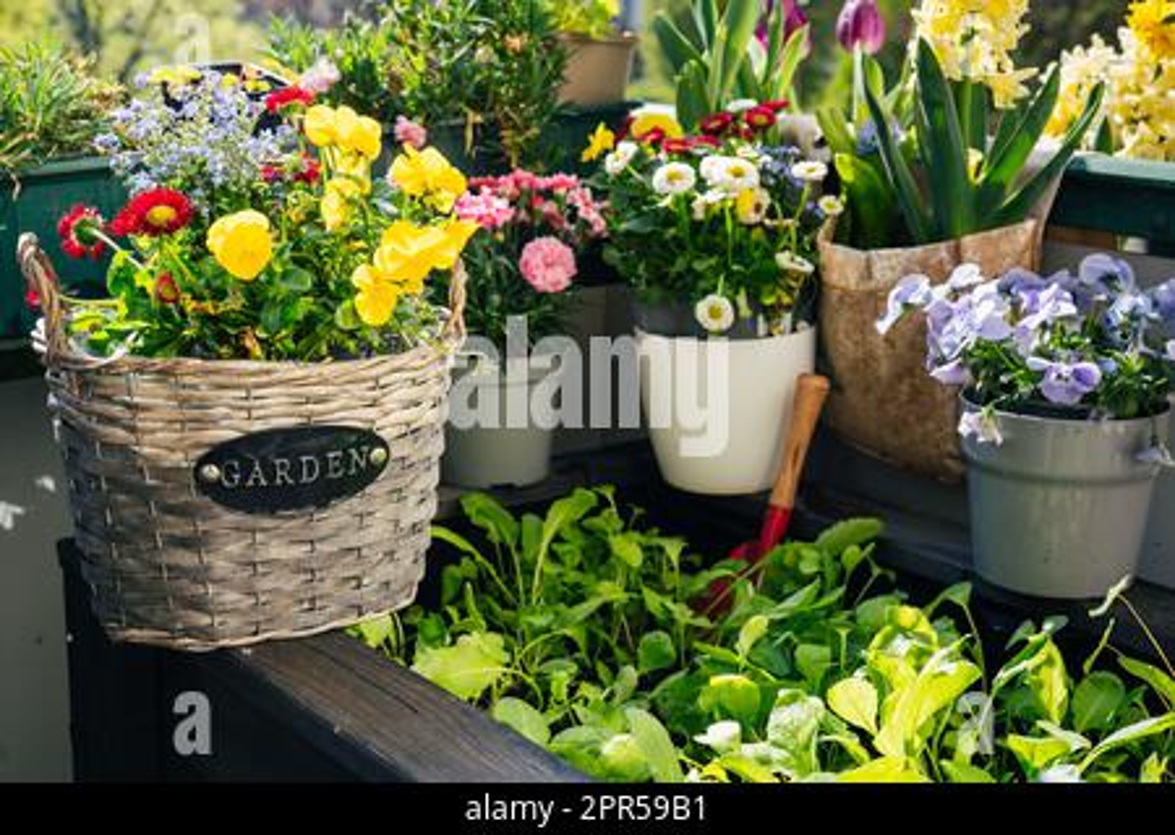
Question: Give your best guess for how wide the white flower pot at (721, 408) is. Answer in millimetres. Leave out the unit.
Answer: 150

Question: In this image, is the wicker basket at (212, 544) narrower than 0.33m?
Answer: yes

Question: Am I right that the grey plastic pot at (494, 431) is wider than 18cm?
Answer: no

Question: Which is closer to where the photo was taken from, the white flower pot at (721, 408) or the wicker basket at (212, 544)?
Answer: wicker basket

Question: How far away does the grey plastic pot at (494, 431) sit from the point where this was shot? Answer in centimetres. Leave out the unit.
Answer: 204.2

